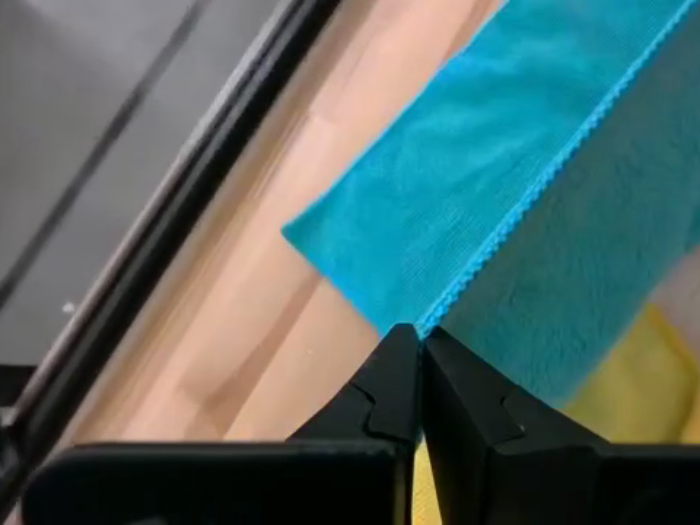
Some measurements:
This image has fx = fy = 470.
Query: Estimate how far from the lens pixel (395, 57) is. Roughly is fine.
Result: about 287 mm
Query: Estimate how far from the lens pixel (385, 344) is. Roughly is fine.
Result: about 92 mm
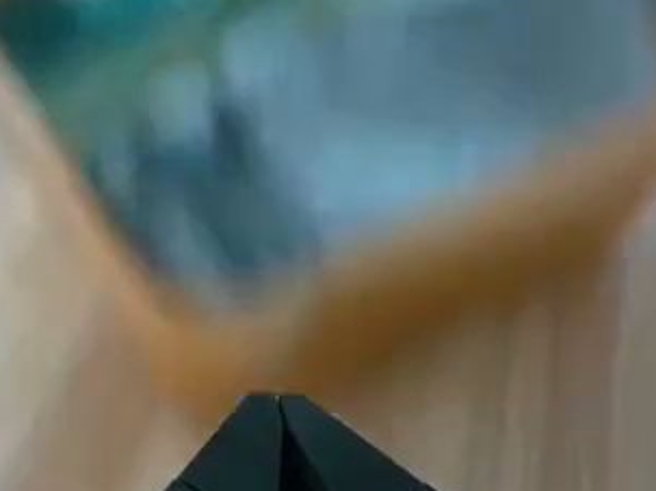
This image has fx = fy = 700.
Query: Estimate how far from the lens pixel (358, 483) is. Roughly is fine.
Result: about 74 mm
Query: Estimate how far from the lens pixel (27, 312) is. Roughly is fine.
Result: about 201 mm
